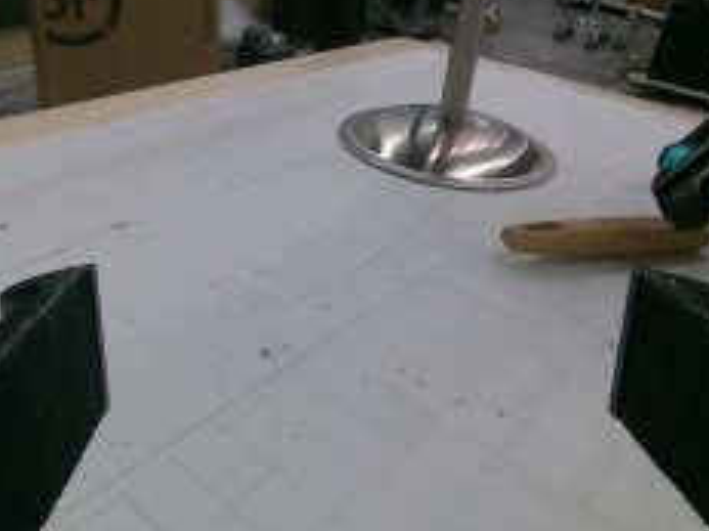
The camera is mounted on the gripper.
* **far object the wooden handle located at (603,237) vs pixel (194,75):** pixel (194,75)
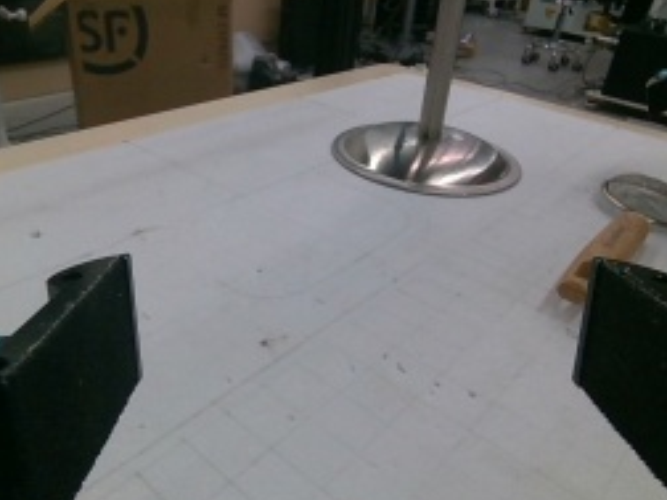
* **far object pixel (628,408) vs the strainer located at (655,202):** the strainer located at (655,202)
